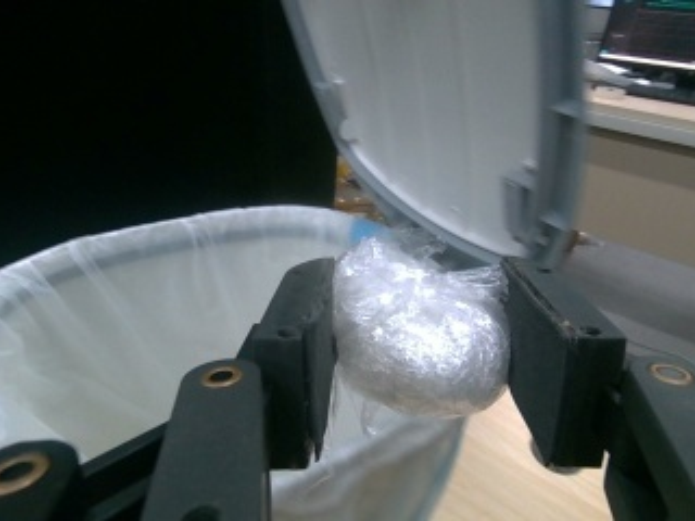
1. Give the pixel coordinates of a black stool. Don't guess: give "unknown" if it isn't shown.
unknown
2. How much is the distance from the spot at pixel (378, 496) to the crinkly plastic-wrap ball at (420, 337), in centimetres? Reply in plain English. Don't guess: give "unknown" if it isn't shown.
Around 10.3 cm.
